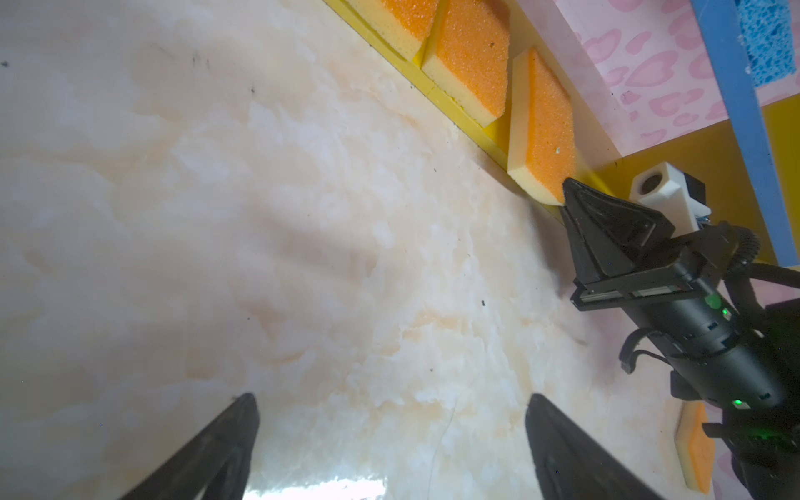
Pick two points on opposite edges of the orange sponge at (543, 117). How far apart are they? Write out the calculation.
Real span ≈ 12.5 cm
Edges: (539, 201), (546, 65)
Span in the image = √((546 - 539)² + (201 - 65)²) = 136 px
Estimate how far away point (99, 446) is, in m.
0.09
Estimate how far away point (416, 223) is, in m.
0.19
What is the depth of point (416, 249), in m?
0.18
